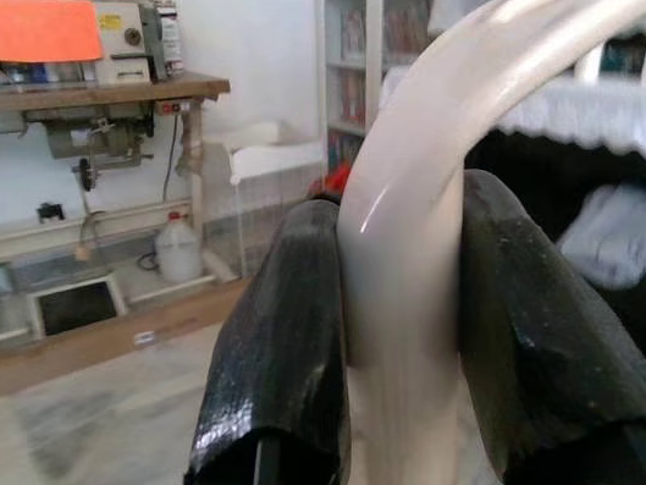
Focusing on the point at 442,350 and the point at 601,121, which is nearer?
the point at 442,350

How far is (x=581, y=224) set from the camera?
0.903 meters

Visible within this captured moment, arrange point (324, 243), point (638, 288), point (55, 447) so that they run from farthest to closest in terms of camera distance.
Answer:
point (55, 447) → point (638, 288) → point (324, 243)

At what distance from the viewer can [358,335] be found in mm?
80

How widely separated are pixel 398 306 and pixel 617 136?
1.007 m

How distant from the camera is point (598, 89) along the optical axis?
0.903 meters

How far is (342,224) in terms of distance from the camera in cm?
7.7

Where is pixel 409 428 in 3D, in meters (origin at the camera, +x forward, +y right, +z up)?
(0.089, 0.016, -0.033)

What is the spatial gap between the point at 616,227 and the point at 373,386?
3.121 ft

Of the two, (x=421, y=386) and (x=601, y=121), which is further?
(x=601, y=121)

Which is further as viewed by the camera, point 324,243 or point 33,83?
point 33,83

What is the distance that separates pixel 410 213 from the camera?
0.226ft

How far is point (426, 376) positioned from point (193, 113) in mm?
1571

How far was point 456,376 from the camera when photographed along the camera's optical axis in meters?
0.088

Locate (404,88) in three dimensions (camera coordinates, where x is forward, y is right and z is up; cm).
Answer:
(7.3, 1.2, 2.3)

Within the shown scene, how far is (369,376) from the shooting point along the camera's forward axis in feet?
0.274

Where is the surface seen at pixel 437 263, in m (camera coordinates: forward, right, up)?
(0.073, 0.017, -0.003)

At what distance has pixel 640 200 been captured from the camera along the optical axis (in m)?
0.913

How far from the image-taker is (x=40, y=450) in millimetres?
1122

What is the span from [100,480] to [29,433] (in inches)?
10.26

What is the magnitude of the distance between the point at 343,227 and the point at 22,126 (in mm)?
1477

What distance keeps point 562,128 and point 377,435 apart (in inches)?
40.97

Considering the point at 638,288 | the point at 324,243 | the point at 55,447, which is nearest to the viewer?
the point at 324,243
